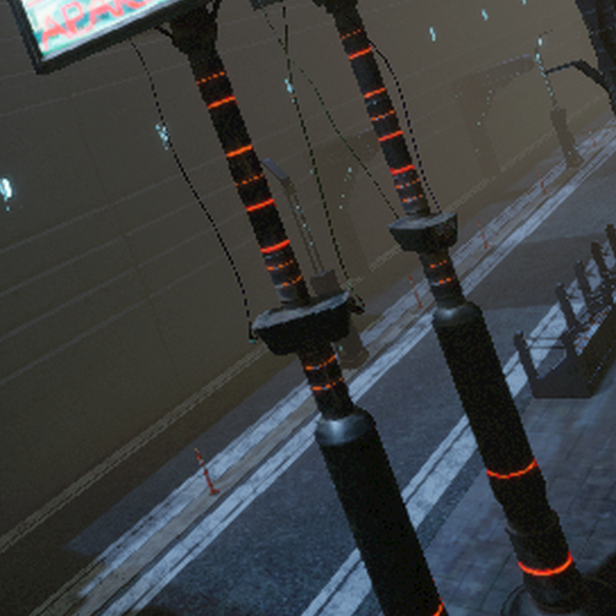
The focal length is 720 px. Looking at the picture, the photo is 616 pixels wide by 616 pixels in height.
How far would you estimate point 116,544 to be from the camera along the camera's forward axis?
47.9ft

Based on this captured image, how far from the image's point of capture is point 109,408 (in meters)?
19.0

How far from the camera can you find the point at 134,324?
769 inches

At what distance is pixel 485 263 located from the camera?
925 inches

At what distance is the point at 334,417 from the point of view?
691cm

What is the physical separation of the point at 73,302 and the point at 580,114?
35.3 m

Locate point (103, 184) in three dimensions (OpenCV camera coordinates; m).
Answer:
(-5.74, -3.44, 19.26)

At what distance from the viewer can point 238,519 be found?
14.1m

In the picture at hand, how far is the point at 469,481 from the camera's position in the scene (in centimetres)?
1307

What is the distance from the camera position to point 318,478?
575 inches

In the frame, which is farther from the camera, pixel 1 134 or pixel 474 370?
pixel 1 134

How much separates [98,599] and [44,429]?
566cm

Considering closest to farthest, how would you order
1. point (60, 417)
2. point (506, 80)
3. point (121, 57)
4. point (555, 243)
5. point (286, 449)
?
point (286, 449)
point (60, 417)
point (121, 57)
point (555, 243)
point (506, 80)

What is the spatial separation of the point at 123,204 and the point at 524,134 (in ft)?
89.0

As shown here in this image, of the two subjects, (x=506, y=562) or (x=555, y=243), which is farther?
(x=555, y=243)

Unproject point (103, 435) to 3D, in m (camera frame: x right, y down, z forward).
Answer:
(-5.38, 3.21, 18.81)

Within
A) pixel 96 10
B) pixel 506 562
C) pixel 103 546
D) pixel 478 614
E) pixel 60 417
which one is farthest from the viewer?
pixel 60 417

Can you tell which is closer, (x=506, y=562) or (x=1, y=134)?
(x=506, y=562)

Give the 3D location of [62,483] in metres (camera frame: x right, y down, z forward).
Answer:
(-6.09, 4.20, 17.84)

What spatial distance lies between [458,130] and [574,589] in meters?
27.7

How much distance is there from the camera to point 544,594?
31.2 ft

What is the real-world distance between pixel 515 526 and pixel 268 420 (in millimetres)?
9024

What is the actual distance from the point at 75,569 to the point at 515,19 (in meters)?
38.0
